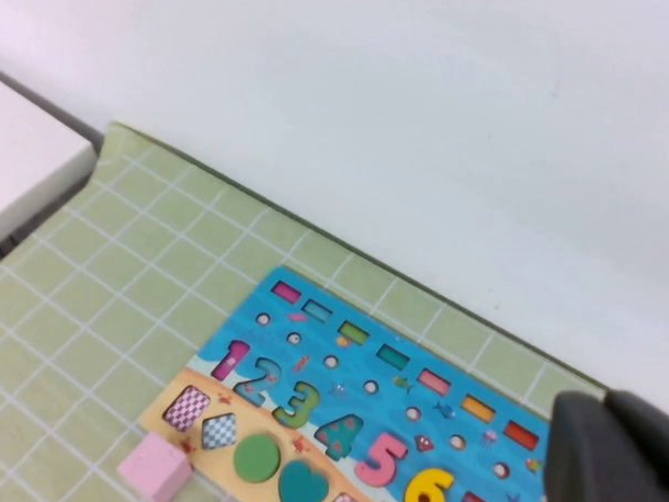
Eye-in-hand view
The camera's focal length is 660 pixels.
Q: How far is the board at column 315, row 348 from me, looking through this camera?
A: About 57.1 centimeters
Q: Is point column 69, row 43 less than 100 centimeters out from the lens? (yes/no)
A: Yes
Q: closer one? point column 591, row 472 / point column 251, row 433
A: Point column 591, row 472
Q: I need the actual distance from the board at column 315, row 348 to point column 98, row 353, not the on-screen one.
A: About 18.7 centimeters
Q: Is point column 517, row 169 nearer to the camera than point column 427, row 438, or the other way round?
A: Point column 517, row 169
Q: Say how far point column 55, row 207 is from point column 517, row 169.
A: About 52.8 centimeters
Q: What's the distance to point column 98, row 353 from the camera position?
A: About 57.0 centimeters
